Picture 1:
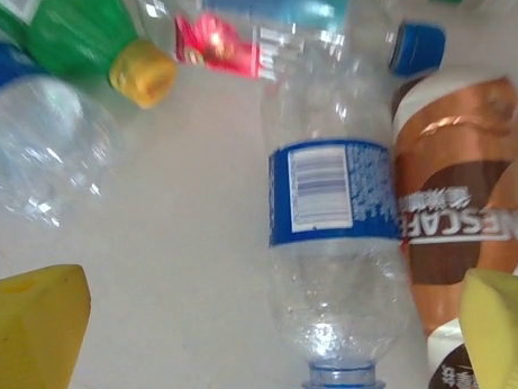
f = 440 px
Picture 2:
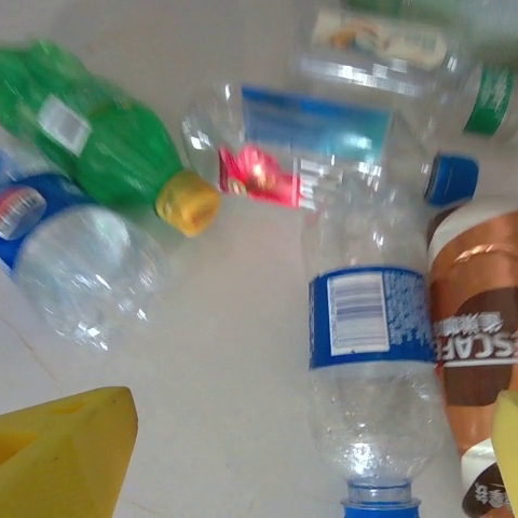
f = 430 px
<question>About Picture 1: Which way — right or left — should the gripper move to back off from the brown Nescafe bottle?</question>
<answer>Left.</answer>
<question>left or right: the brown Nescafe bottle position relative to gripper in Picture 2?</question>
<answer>Right.</answer>
